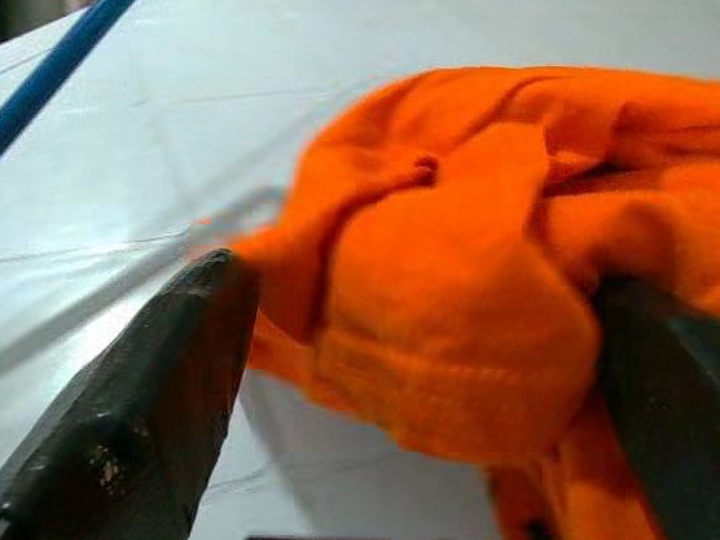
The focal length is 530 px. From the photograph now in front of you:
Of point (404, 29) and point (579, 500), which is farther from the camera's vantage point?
point (404, 29)

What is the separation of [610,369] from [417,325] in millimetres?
35

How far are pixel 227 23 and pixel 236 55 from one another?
0.047 meters

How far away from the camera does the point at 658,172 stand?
10.8cm

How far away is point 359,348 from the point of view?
3.87 inches

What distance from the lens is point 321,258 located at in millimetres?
106

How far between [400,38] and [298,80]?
98 millimetres

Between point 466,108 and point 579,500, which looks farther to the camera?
point 466,108

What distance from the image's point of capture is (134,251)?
0.213m

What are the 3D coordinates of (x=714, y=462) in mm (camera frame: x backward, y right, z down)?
(-67, 46, 25)

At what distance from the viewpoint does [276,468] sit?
15.8cm

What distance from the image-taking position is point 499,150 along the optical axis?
0.107 meters

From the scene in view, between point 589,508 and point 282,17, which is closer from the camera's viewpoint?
point 589,508

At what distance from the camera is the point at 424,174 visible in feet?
0.375

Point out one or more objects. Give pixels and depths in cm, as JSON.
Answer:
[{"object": "orange cloth", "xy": [481, 319], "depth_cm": 8.3}]

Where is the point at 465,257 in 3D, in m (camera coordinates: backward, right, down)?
(-0.086, 0.017, -0.002)

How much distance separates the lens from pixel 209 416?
80 mm

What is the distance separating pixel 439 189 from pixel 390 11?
0.349 meters
